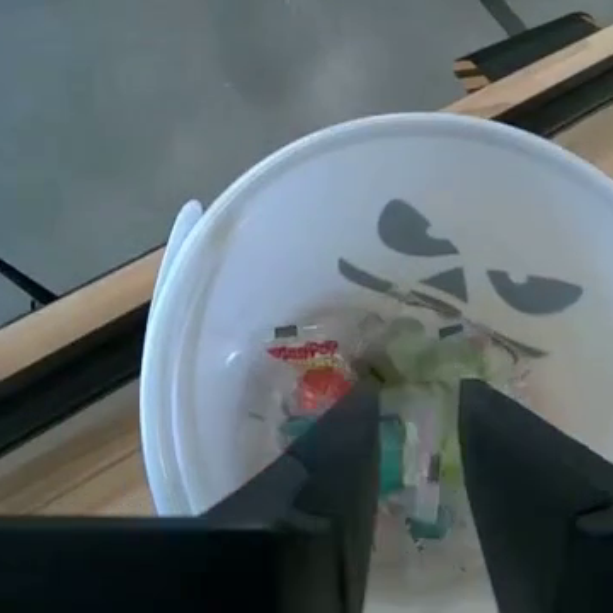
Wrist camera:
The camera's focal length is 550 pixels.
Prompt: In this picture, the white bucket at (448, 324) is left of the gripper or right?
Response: right

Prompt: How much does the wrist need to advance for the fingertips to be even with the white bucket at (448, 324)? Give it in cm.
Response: 11.4 centimetres

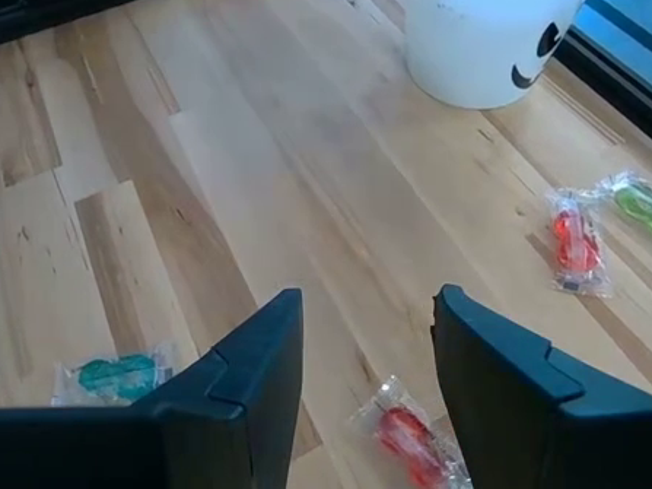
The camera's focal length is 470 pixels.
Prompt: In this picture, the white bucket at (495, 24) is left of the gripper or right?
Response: right

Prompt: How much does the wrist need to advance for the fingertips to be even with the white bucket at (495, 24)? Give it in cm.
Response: 23.3 centimetres

